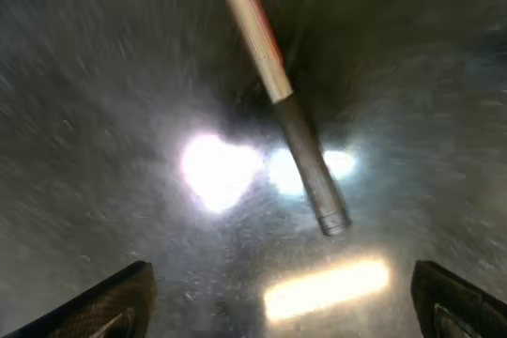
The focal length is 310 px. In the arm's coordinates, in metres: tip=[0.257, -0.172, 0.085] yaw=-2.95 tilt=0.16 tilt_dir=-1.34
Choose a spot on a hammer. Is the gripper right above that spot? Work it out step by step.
Hammer: at (302, 169)
Going straight down, the gripper lands at: (287, 181)
Error right in the image ≈ 0.009 m
Error up in the image ≈ 0.008 m
Image right, in the arm's axes = (cos(yaw), sin(yaw)) = (cos(-2.95), sin(-2.95)) = (-0.982, -0.190)
Image up, in the arm's axes = (-sin(yaw), cos(yaw)) = (0.190, -0.982)
Move = error right * image right + error up * image up = 0.009 * (-0.982, -0.190) + 0.008 * (0.190, -0.982) = (-0.007, -0.010) m
Goal = tip + move = (0.257, -0.172) + (-0.007, -0.010) = (0.250, -0.182) m
Distance to move = sqrt((-0.007)^2 + (-0.010)^2) = 0.012 m
Lined up (within 0.02 m)? 0.012 < 0.02, so yes
